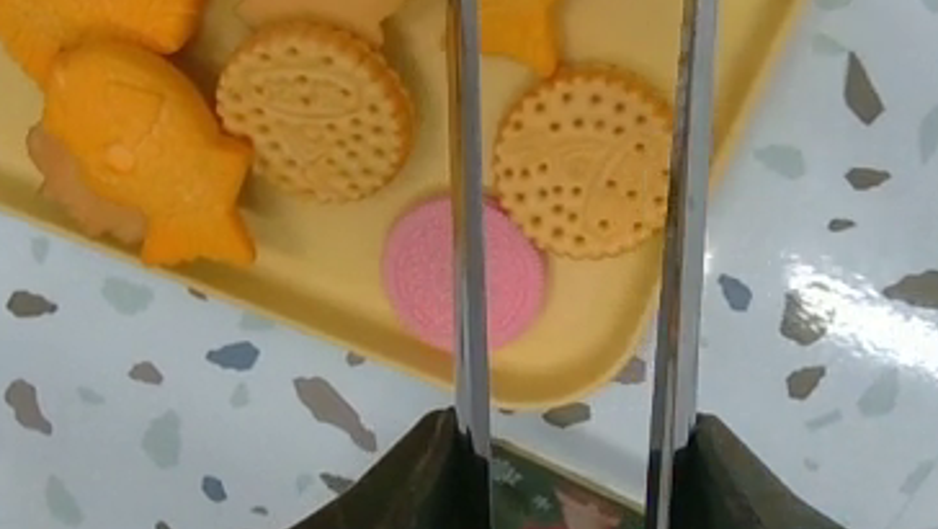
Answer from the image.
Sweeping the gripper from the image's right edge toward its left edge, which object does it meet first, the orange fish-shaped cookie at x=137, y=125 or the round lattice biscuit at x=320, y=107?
The round lattice biscuit
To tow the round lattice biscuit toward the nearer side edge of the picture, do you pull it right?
No
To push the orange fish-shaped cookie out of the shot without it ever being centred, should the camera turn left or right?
Right
